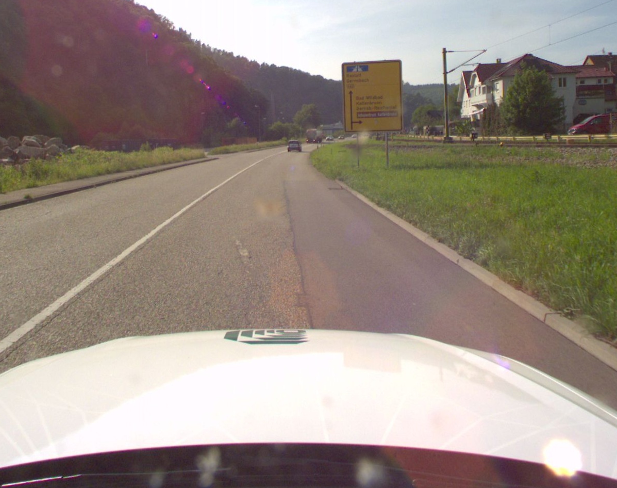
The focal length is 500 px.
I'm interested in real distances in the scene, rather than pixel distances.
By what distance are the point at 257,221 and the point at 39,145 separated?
19.4m

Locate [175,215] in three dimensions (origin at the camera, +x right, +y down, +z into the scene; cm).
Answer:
(-286, -59, 1051)

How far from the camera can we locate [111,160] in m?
24.6

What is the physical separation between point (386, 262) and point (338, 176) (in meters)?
13.3

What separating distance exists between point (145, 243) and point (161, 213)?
131 inches

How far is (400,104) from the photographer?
2094 centimetres

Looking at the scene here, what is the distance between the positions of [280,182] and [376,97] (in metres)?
5.70

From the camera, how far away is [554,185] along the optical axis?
9.84 metres

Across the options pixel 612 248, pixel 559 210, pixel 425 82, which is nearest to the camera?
pixel 612 248

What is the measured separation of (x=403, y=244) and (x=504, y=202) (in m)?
2.43

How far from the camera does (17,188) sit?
47.9 ft

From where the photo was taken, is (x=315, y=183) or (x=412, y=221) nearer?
(x=412, y=221)

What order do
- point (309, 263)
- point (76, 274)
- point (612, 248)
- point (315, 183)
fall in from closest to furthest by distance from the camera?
point (612, 248), point (76, 274), point (309, 263), point (315, 183)

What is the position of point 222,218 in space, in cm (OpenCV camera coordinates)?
(-180, -53, 1026)

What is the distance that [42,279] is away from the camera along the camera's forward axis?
5.59 meters

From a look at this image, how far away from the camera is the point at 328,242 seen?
8038 millimetres

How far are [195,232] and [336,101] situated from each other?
14.2 meters

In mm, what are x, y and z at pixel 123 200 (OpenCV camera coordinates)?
(-5032, -1127, 13117)

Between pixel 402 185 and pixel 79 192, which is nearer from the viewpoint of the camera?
pixel 402 185

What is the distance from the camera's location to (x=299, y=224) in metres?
9.70

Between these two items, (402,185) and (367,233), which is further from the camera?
(402,185)

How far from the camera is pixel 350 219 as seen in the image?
10326 mm

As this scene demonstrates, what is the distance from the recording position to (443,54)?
39029 millimetres
